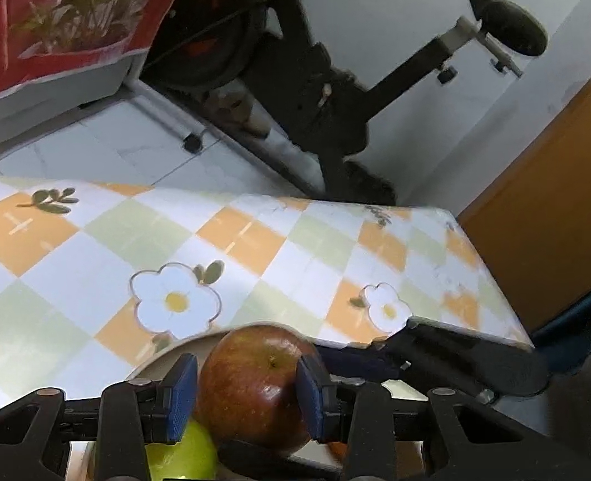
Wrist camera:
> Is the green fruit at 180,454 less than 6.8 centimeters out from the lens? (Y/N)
N.
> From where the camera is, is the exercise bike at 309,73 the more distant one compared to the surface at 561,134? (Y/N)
Y.
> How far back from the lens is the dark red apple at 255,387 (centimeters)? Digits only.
15.1
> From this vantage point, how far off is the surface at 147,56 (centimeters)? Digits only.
110.2
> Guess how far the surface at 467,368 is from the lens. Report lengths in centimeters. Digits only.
18.6
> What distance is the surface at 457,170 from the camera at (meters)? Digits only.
1.261
